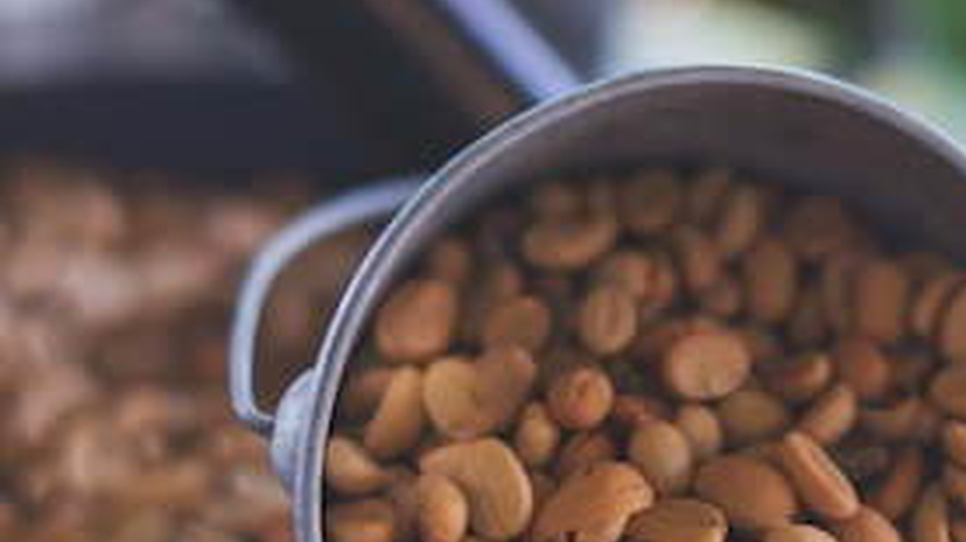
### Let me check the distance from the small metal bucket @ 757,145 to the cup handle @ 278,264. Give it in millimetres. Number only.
52

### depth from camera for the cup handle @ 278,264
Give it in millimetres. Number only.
347

